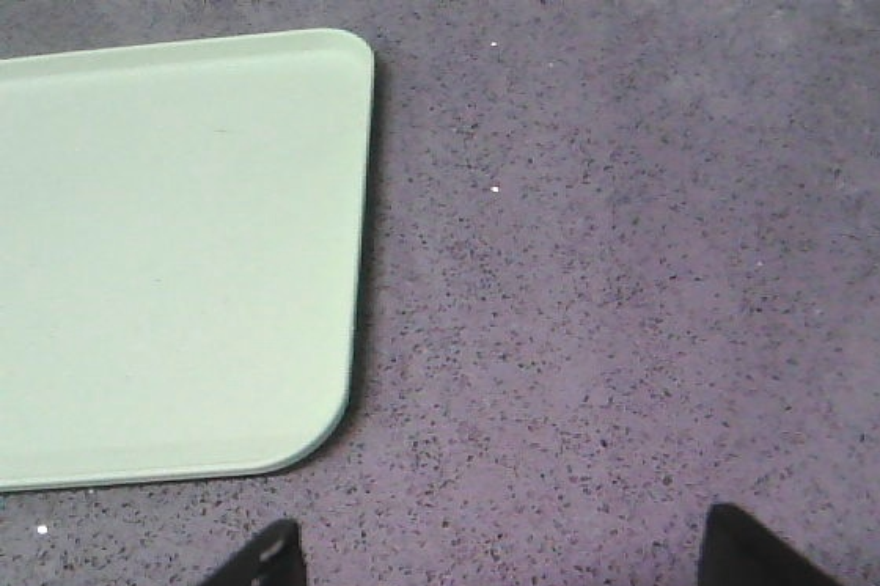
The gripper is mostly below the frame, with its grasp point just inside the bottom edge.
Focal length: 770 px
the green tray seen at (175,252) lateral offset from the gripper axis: Left by 15.7 cm
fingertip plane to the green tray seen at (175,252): 26.2 cm
